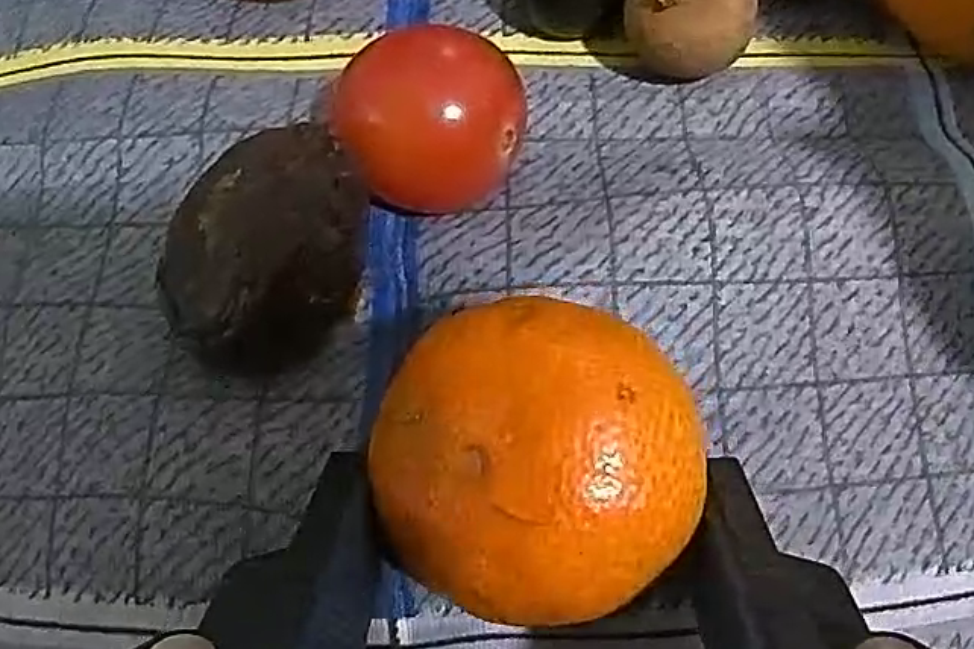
Sweeping a sheet leftward across the whole view, which ends up covered first: the mandarin at pixel (537, 457) or the dark passion fruit at pixel (261, 247)? Answer: The mandarin
Knock the dark passion fruit at pixel (261, 247) into the mandarin at pixel (537, 457): which way does the mandarin at pixel (537, 457) go on camera, right or left? Answer: Right
If this photo were turned upside down, which would then appear higher in it: the cherry tomato at pixel (430, 117) or the dark passion fruit at pixel (261, 247)? Answer: The dark passion fruit
